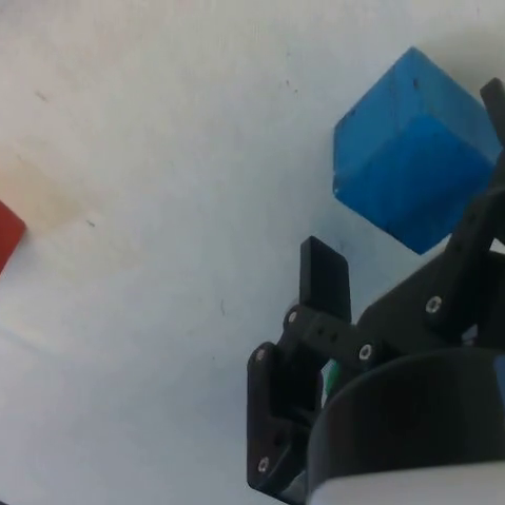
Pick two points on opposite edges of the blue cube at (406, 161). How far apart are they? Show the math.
Physical size: about 6.7 cm
Edge pixels: (361, 215), (467, 92)
Size in pixels = sqrt((467 - 361)^2 + (215 - 92)^2) = 162 px
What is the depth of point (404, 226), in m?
0.25
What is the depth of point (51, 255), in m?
0.33
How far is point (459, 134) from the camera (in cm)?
22.4
